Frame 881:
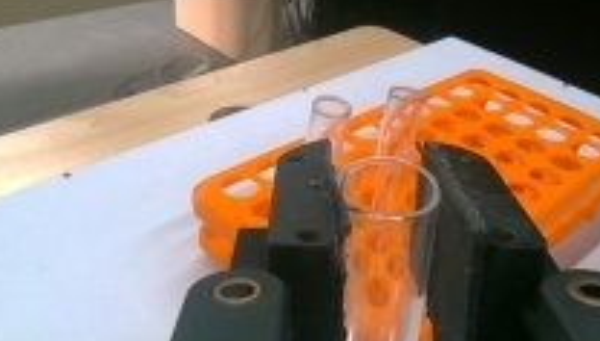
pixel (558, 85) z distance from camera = 53.6 centimetres
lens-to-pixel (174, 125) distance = 48.6 centimetres
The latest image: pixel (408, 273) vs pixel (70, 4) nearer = pixel (408, 273)
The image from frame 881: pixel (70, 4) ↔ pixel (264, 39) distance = 60.0 centimetres
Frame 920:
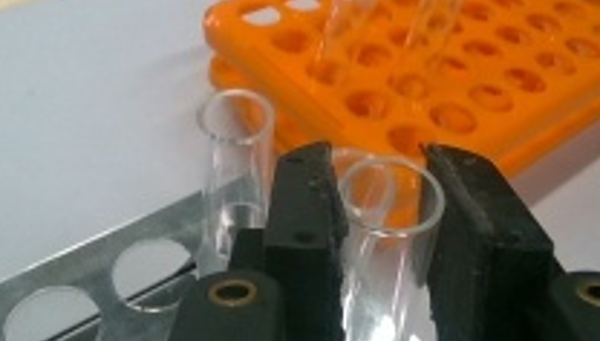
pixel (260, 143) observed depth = 10.3 centimetres
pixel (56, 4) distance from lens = 33.8 centimetres
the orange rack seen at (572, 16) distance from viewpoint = 30.3 centimetres
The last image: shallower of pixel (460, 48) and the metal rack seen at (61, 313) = the metal rack seen at (61, 313)
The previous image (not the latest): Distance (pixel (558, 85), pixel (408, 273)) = 49.9 centimetres
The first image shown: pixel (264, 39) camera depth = 195.2 centimetres
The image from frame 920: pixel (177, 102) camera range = 29.2 centimetres
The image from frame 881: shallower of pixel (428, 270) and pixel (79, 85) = pixel (428, 270)
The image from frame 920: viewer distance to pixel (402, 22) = 27.1 centimetres
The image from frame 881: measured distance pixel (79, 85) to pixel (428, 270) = 200.5 centimetres
